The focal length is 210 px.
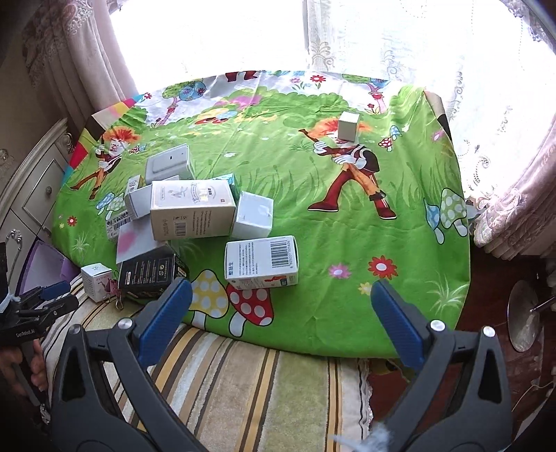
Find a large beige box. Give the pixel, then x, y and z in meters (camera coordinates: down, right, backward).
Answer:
(191,212), at (-0.003, -0.096, -0.213)

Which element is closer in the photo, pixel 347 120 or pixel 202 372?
pixel 202 372

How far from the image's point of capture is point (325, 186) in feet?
0.97

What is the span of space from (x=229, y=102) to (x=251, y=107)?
92mm

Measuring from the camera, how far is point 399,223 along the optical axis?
0.814ft

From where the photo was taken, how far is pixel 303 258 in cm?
23.6

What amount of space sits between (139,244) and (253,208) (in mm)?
155

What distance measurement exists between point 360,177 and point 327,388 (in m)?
0.28

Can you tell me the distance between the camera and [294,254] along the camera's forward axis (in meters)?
0.20

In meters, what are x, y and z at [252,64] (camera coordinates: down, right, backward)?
(-0.474, -0.091, -0.549)

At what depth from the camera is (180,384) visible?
12.5 centimetres

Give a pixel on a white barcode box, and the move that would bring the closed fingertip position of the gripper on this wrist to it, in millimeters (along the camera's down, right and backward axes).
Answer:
(260, 262), offset (7, -20, -66)

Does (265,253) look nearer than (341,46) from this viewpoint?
Yes

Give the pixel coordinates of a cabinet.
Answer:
(31, 194)

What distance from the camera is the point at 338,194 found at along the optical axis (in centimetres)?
28.7

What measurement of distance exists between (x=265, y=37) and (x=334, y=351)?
74.8 cm

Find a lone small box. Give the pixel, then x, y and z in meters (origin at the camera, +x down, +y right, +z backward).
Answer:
(347, 127), at (-0.157, 0.118, -0.346)

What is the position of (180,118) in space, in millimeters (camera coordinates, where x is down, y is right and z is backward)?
(-280, -291, -521)

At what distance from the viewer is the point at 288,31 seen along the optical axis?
46.9 cm

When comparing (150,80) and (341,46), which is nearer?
(341,46)

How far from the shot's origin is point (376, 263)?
22.1cm
